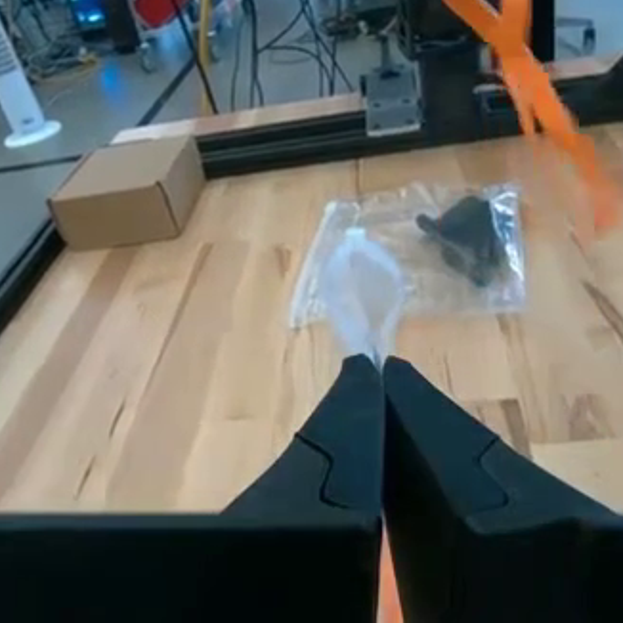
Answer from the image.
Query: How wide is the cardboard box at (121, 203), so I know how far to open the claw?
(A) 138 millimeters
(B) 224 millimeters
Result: A
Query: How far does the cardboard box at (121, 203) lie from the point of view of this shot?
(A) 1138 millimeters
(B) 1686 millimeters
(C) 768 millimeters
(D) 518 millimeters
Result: D
